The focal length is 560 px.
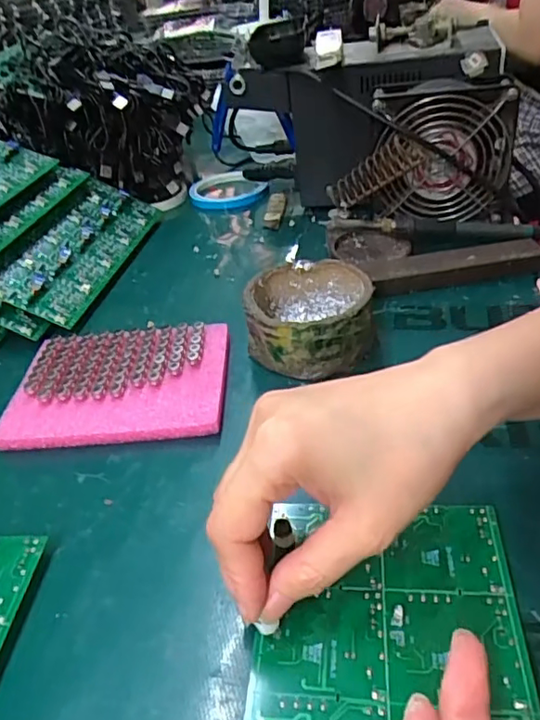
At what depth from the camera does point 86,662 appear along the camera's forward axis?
0.246 metres

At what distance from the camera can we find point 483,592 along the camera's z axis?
244 mm

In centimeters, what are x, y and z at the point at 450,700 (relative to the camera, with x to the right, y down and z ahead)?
(5.7, 10.8, 17.9)

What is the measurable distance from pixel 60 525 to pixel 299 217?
395mm

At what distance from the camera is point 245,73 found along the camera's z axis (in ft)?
1.708

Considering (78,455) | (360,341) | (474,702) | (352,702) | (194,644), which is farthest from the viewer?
(360,341)

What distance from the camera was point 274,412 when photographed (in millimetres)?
222

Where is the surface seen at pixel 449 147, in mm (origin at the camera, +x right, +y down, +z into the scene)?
(155, -183, 488)

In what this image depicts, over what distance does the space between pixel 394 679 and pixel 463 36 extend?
504 millimetres

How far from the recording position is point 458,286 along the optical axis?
17.80 inches

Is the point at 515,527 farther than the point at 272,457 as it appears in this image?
Yes

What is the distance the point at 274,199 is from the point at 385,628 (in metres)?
0.486

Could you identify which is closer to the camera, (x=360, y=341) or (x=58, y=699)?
(x=58, y=699)

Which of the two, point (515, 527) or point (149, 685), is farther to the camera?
point (515, 527)

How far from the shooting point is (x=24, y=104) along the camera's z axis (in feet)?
1.977

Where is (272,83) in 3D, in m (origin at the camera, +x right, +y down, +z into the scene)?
(0.002, -0.252, 0.515)

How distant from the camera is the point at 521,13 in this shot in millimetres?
879

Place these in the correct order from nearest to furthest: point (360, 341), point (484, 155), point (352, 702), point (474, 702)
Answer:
point (474, 702)
point (352, 702)
point (360, 341)
point (484, 155)

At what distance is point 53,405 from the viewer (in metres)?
0.371

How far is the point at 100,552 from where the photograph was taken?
0.954 feet

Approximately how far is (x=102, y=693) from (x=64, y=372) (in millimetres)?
216

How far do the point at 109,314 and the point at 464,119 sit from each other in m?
0.338

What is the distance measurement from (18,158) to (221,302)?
25.7cm
